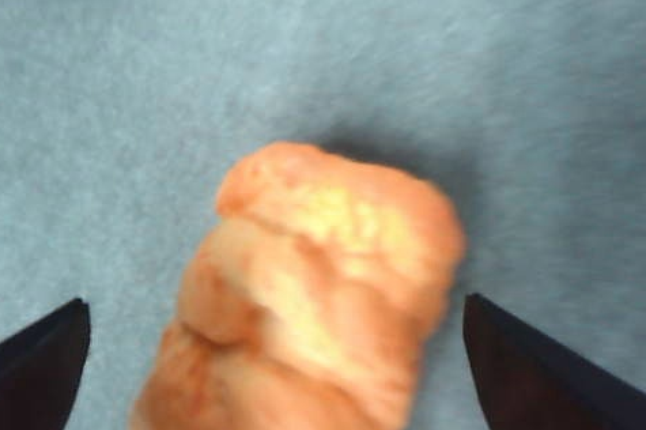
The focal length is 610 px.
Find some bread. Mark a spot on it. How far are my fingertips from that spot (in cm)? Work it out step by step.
Where the fingertips would meet: at (281, 316), depth ≈ 12.3 cm
Bread: at (306, 321), depth ≈ 11.9 cm
Forward = object depth - fingertip depth = 11.9 - 12.3 = -0.4 cm
Right of the fingertips ≈ 0.5 cm
Down from the fingertips ≈ 0.0 cm
Straight-line distance = √(forward² + right² + down²) = √((-0.4)² + 0.5² + 0.0²) = 0.6 cm
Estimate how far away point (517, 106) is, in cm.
16.1
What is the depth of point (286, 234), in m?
0.13
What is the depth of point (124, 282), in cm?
16.8
